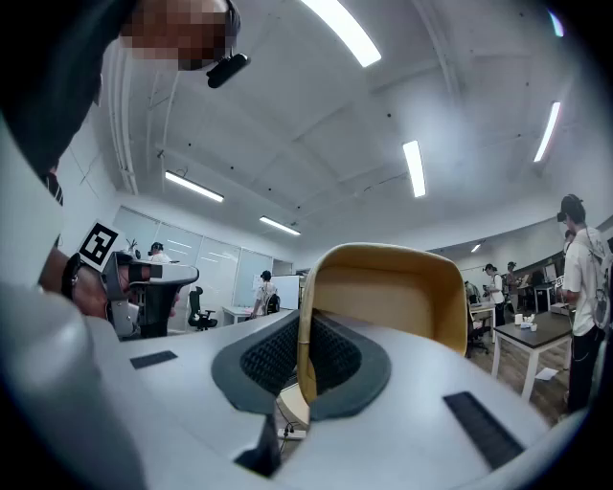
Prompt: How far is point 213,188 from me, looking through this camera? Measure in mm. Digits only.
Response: 3465

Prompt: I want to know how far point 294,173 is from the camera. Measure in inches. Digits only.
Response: 129.3

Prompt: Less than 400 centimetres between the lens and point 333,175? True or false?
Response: true

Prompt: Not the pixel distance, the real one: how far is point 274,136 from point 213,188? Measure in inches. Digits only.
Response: 90.8

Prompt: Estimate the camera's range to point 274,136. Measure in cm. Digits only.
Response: 237.1

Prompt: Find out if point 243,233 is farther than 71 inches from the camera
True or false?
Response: true

